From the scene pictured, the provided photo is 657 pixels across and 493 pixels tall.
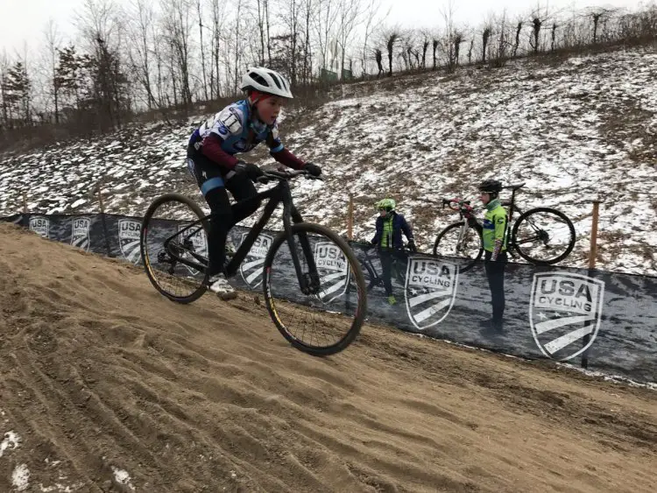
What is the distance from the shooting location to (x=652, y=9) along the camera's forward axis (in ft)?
74.6

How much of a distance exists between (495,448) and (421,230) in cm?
897

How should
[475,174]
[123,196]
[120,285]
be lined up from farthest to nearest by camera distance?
[123,196] → [475,174] → [120,285]

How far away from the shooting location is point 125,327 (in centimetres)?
355

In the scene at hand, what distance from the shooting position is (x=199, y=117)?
29.2 m

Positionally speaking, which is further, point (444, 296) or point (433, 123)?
point (433, 123)

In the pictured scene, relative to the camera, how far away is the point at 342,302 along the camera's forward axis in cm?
584

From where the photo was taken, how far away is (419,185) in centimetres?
1434

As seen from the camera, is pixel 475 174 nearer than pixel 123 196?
Yes

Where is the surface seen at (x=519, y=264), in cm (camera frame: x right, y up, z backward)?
(261, -25, -576)

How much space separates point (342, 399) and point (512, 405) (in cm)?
176

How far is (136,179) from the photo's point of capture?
2081 cm

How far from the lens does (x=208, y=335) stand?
3.90m

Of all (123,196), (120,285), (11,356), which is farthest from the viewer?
(123,196)

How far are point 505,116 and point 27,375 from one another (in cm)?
1877

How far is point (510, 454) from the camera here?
8.99 feet

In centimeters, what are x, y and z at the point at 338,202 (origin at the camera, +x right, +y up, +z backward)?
(35, 150, -1449)

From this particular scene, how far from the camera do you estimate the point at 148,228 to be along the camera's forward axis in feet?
17.3

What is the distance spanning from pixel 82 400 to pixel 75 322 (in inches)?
46.0

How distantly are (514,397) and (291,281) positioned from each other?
2611 millimetres

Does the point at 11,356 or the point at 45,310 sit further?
the point at 45,310

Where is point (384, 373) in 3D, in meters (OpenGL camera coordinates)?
(0.52, -1.19, -3.96)

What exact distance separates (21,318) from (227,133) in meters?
2.32
